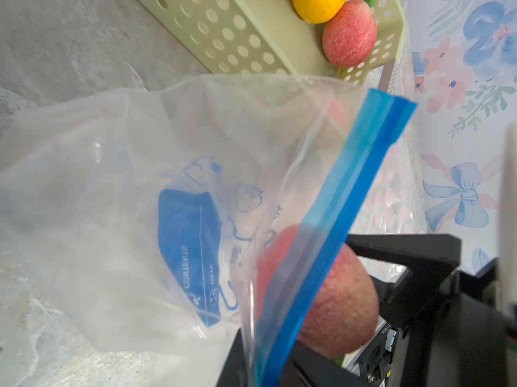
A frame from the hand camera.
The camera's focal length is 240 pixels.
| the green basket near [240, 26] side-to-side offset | 1.3 cm left |
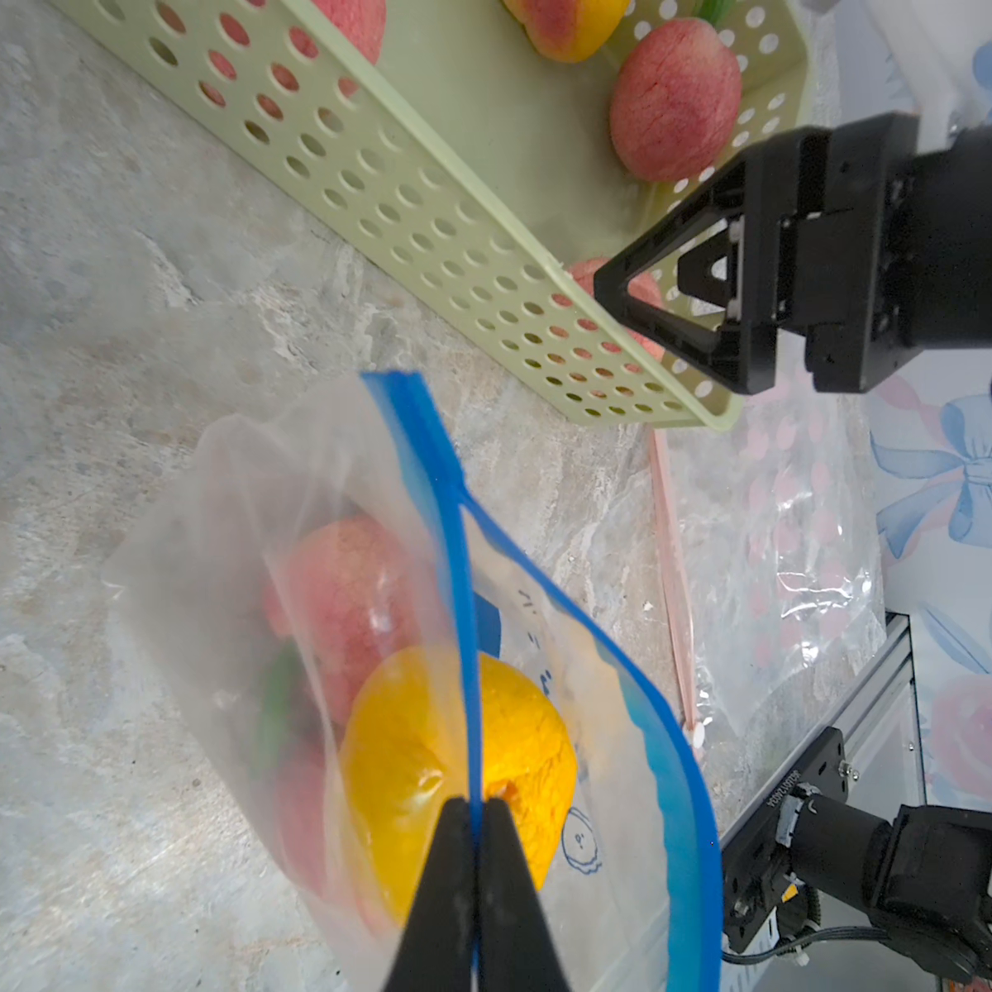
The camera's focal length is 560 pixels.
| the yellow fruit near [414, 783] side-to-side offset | 1.4 cm left |
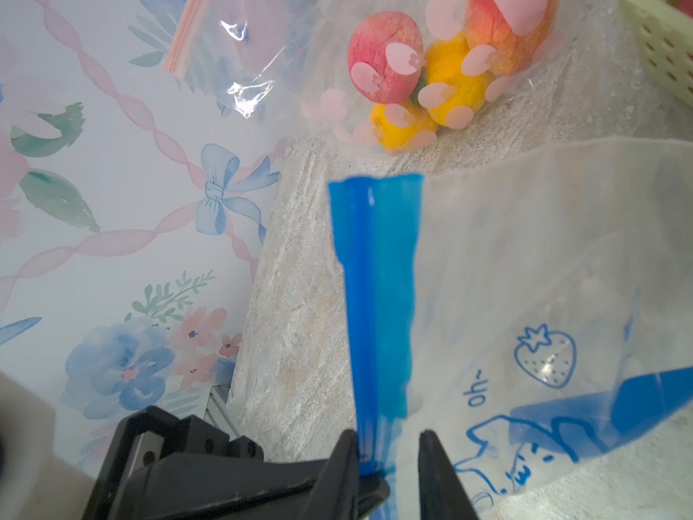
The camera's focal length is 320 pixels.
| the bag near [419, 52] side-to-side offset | 1.7 cm right |
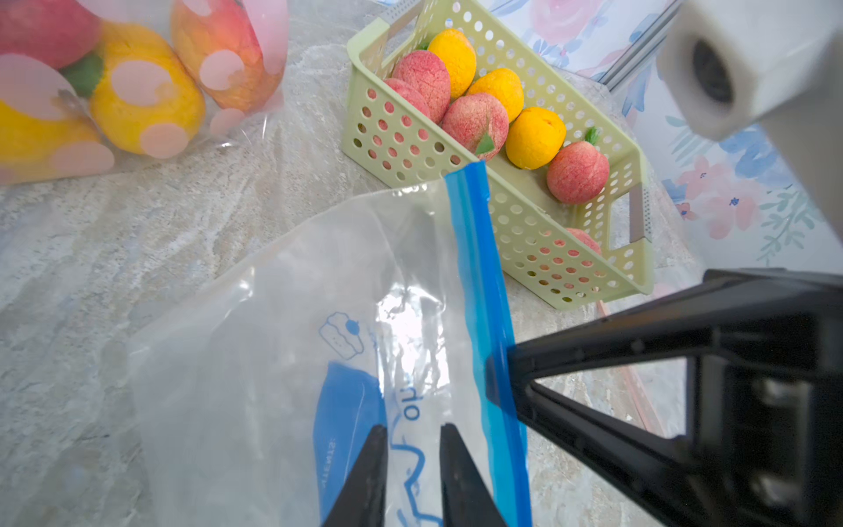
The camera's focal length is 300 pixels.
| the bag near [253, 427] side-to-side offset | 9.2 cm left |
